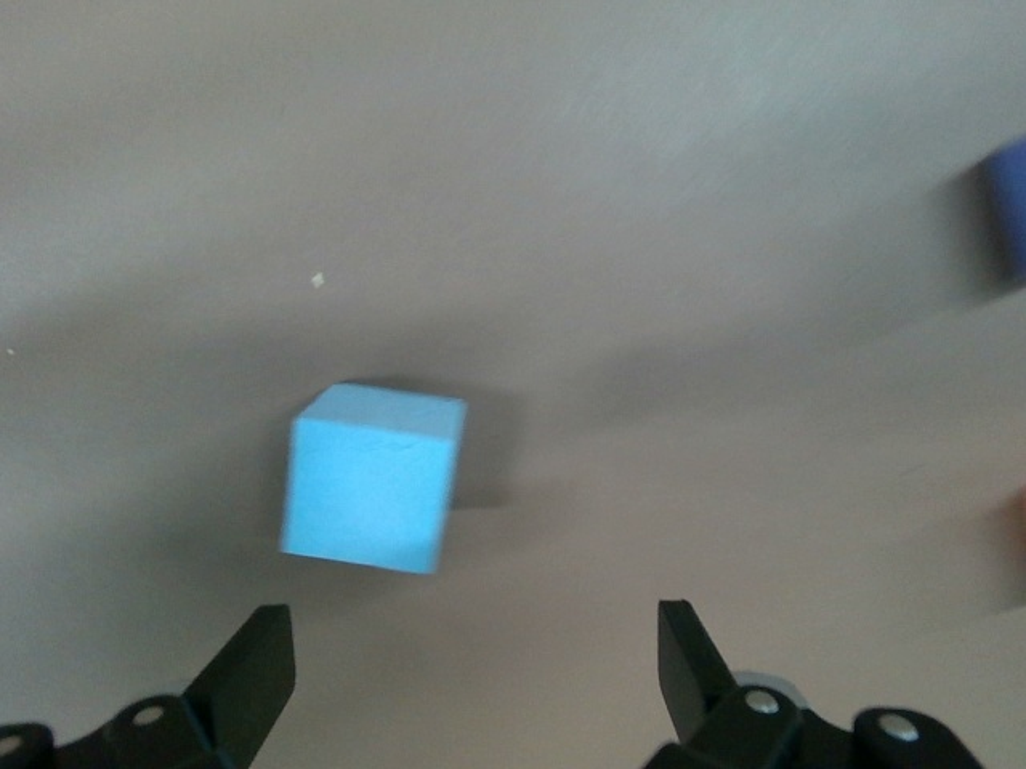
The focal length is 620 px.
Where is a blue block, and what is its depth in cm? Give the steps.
Pixel: (372, 465)
Edge pixels: (290, 463), (451, 488)
Apparent size = √((451 - 290)² + (488 - 463)²) = 163 px
Real size ≈ 6.0 cm
Distance from the camera = focal length · real size / apparent size = 620 · 6.0 / 163 = 22.8 cm
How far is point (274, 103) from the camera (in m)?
0.259
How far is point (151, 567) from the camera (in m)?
0.312
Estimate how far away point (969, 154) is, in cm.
27.2
